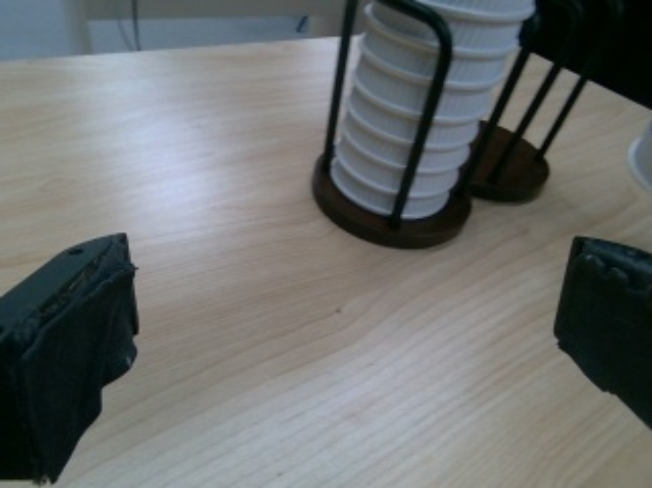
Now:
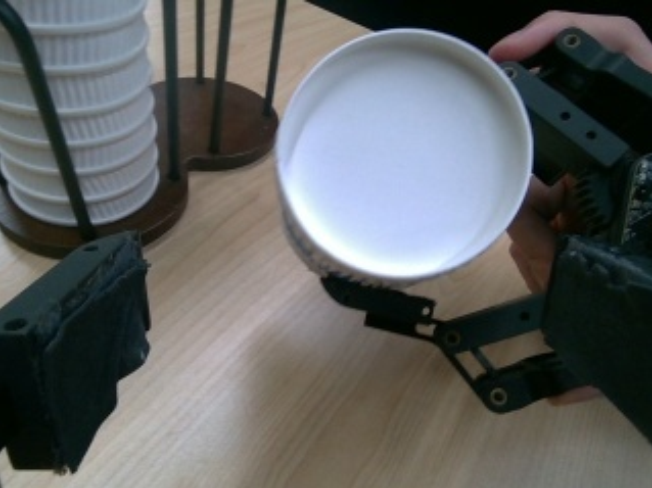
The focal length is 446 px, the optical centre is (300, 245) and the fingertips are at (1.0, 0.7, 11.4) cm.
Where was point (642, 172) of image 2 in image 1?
out of view
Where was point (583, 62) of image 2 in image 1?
out of view
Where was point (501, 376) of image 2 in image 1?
out of view
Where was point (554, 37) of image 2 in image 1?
out of view
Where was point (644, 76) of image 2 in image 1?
out of view
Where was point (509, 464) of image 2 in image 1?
out of view
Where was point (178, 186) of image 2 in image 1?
[463, 204]
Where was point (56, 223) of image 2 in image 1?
[368, 209]
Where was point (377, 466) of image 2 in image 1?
out of view
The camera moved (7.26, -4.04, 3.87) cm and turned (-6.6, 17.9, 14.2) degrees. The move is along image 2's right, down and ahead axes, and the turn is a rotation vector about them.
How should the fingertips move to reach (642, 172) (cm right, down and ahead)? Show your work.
Same point in image 1: out of view, so can't triangulate
Depth ~ 12.7 cm
Right of the camera ~ 9.9 cm
Down from the camera ~ -2.1 cm
From the fingertips = (right, down, depth) - fingertips = (9.9, -2.1, 12.7) - (1.0, 0.7, 11.4) = (8.9, -2.8, 1.3) cm
Between the fingers? no
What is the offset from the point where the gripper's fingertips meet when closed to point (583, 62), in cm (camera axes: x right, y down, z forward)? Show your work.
Same point in image 1: out of view, so can't triangulate
Depth ~ 14.2 cm
Right of the camera = (x - centre x) * depth / focal length = (583 - 300) * 14.2 / 446 = 9.0 cm
Down from the camera = (y - centre y) * depth / focal length = (62 - 245) * 14.2 / 446 = -5.8 cm
From the fingertips = (right, down, depth) - fingertips = (9.0, -5.8, 14.2) - (1.0, 0.7, 11.4) = (8.0, -6.5, 2.8) cm
Between the fingers? no
